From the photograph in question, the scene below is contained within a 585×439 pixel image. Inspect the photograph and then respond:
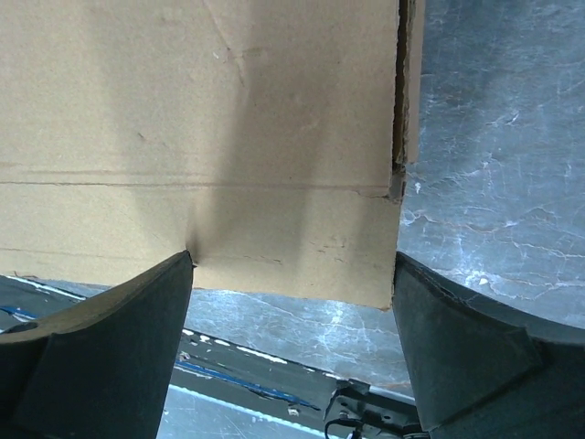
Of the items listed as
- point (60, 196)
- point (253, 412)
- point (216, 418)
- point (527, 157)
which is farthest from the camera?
point (216, 418)

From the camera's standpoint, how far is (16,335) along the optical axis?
0.07 meters

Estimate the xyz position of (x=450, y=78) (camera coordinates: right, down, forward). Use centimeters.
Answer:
(6.8, -6.2, 15.3)

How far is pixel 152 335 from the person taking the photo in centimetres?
10.7

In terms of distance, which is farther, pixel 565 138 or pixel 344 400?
pixel 344 400

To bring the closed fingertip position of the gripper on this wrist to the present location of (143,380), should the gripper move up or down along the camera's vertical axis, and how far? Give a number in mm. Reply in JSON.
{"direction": "down", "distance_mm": 29}

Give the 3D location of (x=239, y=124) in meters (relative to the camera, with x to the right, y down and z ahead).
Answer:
(-0.017, -0.030, 0.112)

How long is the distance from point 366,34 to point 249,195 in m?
0.06

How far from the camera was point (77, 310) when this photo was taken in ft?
0.29

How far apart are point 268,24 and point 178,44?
0.03 m

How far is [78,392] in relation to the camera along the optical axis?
0.07 meters

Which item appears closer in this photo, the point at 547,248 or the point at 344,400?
the point at 547,248

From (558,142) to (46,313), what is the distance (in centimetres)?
45.4

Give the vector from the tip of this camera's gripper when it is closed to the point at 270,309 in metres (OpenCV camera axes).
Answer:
(-0.016, 0.053, 0.133)

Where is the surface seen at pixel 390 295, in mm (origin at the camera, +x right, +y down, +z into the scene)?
(38, 29, 137)

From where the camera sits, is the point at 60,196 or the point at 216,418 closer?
the point at 60,196

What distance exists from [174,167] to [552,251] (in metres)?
0.20

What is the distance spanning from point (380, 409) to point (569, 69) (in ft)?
0.96

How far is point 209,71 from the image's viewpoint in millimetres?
106

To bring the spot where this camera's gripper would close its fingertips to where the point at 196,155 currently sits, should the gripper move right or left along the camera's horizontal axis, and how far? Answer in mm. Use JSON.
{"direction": "left", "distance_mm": 30}

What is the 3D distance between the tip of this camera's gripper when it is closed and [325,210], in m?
0.04

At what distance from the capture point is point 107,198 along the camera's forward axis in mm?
137

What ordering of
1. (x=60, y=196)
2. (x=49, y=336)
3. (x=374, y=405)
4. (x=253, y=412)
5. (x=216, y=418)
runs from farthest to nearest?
(x=216, y=418) → (x=253, y=412) → (x=374, y=405) → (x=60, y=196) → (x=49, y=336)

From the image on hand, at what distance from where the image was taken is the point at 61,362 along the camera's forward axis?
0.07 m

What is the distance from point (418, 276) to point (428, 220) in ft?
0.31

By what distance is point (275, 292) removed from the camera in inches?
5.74

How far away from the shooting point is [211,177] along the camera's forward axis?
12.4cm
